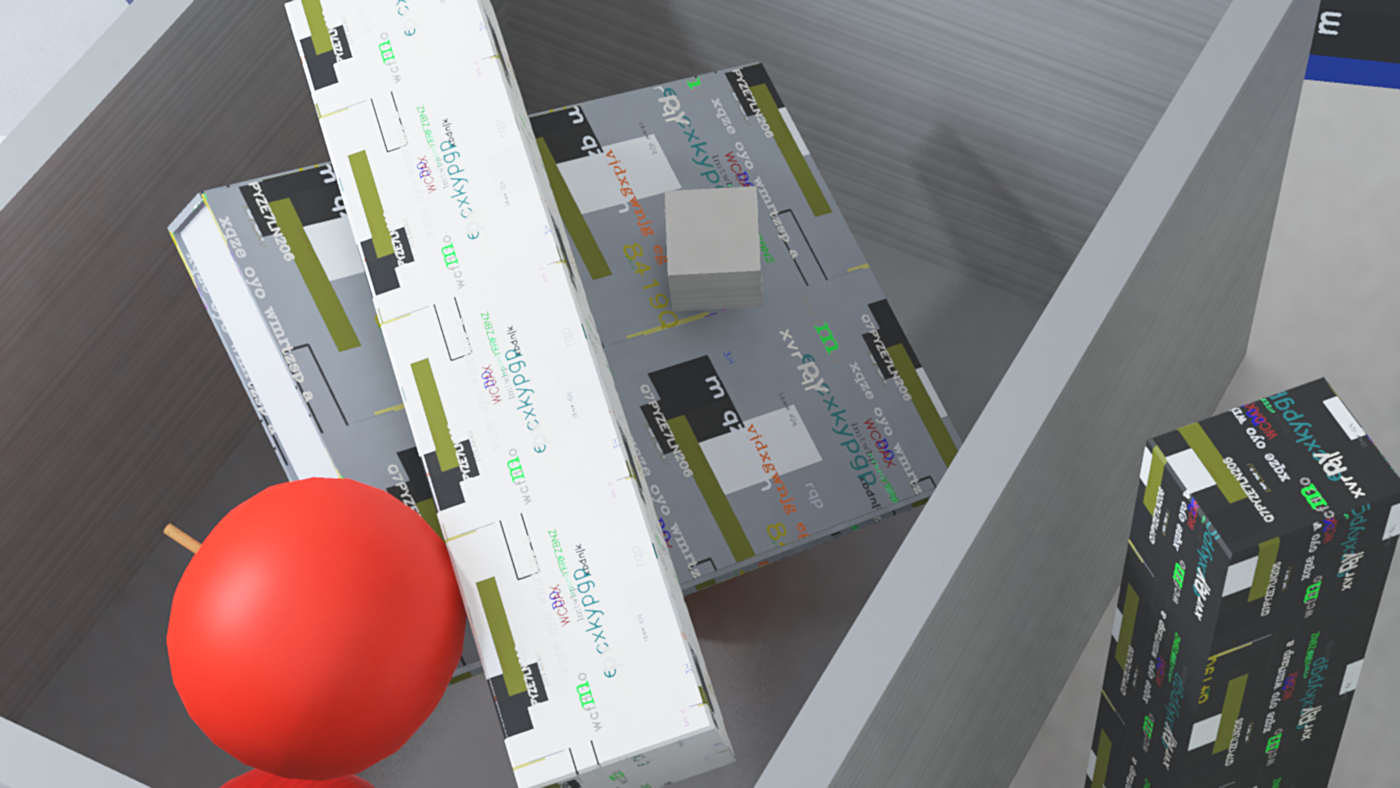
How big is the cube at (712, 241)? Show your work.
Real span ≈ 3.1 cm
Endpoints: (710, 189), (716, 308)
Span in pixels = √((716 − 710)² + (308 − 189)²) = 119 px
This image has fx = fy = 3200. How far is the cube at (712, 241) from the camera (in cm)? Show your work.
Depth = focal length × real span ÷ span in pixels = 3200 × 3.1 ÷ 119 = 83.4 cm
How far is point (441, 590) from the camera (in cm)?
69.6
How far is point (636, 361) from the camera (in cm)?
81.1
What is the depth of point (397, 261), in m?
0.726
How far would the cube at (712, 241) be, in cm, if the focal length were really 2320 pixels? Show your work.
Depth = focal length × real span ÷ span in pixels = 2320 × 3.1 ÷ 119 = 60.4 cm
